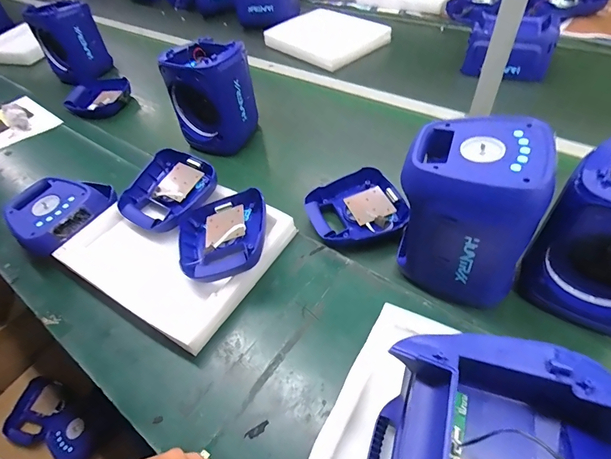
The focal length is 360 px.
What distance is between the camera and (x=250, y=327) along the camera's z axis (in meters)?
0.575

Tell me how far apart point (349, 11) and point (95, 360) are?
158.6 cm

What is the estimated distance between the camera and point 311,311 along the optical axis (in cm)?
58.4

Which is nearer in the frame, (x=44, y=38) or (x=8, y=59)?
(x=44, y=38)

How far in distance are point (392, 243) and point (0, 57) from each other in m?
1.526

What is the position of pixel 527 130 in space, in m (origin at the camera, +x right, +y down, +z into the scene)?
(0.287, -0.128, 0.468)

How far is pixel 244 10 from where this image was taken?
1.417 metres

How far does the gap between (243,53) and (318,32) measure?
0.535 metres

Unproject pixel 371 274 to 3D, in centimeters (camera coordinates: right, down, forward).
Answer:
(11.4, 7.7, 62.1)

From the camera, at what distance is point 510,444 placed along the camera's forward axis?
0.946ft

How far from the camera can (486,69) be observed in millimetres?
795

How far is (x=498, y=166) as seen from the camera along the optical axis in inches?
17.22

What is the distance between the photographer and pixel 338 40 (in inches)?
46.89

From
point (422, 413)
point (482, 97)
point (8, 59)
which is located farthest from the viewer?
point (8, 59)

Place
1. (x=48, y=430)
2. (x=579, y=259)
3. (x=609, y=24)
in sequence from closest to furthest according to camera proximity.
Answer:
(x=579, y=259) → (x=48, y=430) → (x=609, y=24)

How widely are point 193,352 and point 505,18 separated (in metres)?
0.846

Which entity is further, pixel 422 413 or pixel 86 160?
pixel 86 160

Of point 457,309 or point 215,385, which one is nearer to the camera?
point 215,385

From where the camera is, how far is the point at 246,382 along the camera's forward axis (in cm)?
51.7

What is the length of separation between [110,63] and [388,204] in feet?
3.861

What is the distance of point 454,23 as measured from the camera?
4.307 feet

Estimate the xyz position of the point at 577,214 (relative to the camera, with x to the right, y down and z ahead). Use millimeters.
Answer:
(349, -19, 464)

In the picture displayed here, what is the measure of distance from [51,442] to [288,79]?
1.271 metres
